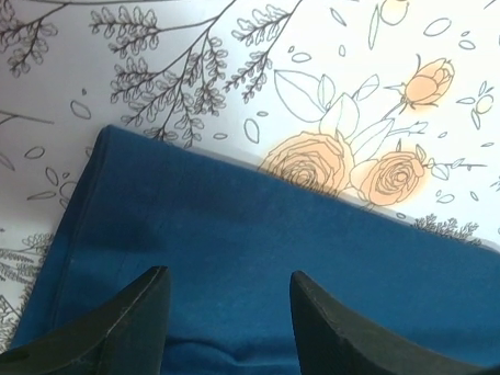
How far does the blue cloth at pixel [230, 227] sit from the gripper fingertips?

28 mm.

